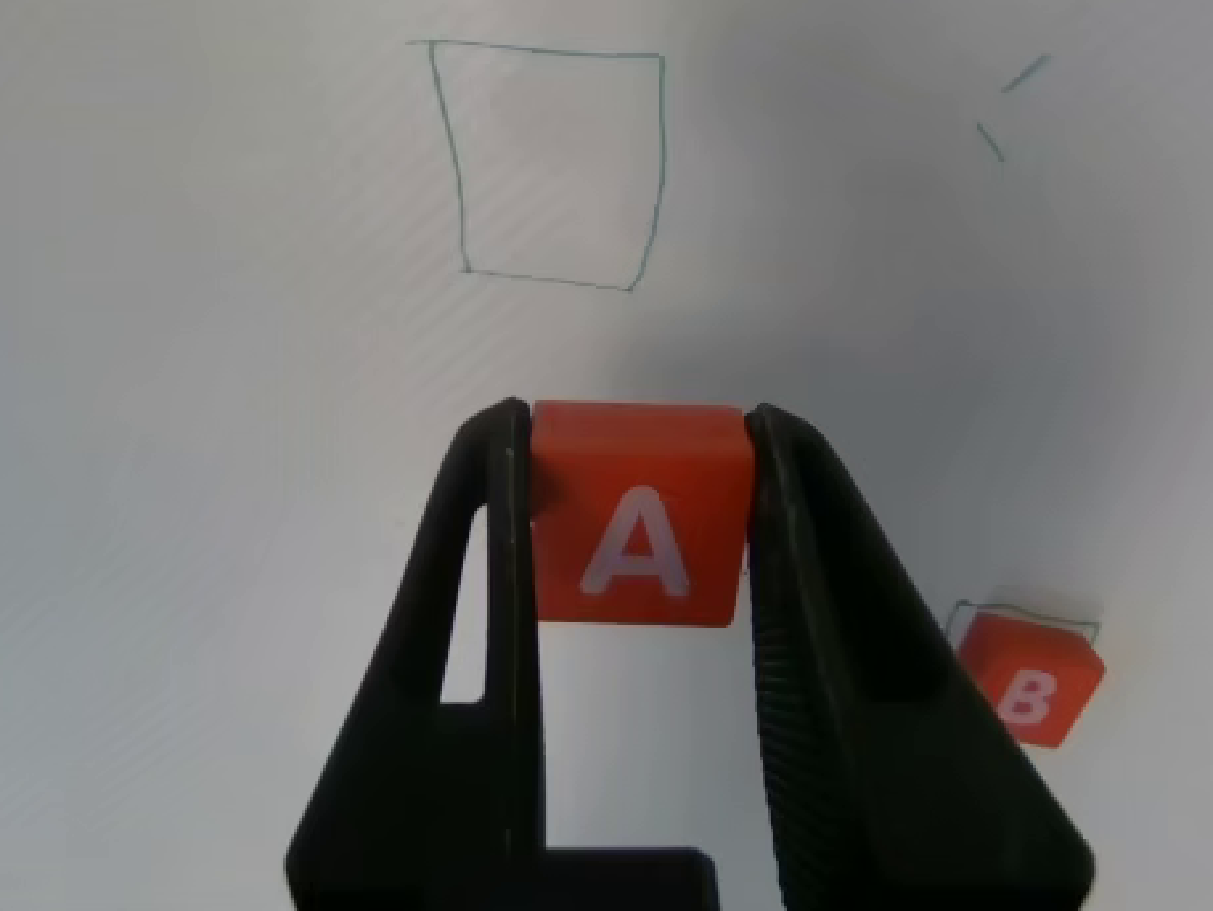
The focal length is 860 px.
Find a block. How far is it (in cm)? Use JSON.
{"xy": [642, 467], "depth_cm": 11.4}
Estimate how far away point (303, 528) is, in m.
0.231
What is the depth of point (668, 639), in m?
0.238
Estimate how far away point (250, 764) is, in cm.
27.2
